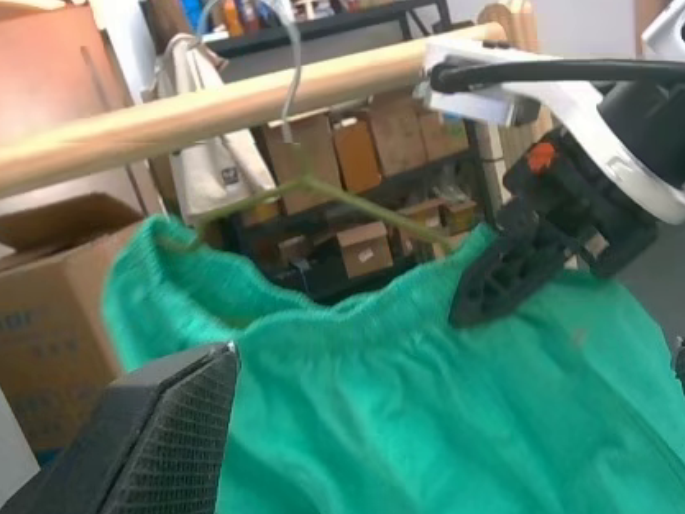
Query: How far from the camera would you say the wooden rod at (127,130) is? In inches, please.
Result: It's about 15.3 in away.
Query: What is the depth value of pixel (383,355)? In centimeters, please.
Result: The camera is 31.6 cm from pixel (383,355).
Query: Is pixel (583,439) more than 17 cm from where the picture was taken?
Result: Yes.
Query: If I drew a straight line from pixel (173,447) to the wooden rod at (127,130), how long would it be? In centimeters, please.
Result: That's roughly 33.8 cm.
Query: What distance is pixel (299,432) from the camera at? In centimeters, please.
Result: The camera is 32.6 cm from pixel (299,432).
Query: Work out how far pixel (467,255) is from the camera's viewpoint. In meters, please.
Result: Roughly 0.296 m from the viewpoint.
